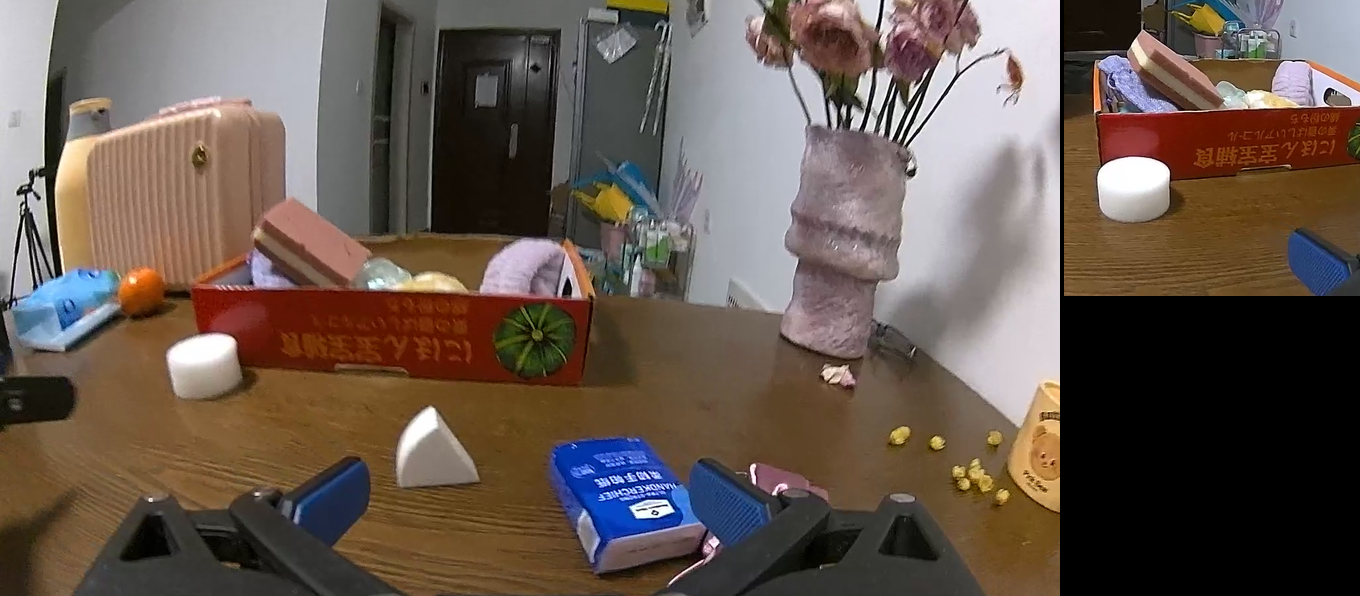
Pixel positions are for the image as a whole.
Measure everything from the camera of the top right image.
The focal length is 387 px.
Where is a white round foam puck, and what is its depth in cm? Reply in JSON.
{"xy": [1133, 189], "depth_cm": 30.0}
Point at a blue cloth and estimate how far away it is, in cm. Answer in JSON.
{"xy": [1130, 87], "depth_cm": 40.0}
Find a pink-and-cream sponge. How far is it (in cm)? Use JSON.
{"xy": [1175, 71], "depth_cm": 37.9}
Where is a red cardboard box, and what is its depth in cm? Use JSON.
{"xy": [1241, 141], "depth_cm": 36.4}
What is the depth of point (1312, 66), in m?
0.571
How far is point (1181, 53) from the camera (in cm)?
308.9
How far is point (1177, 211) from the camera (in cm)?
32.5
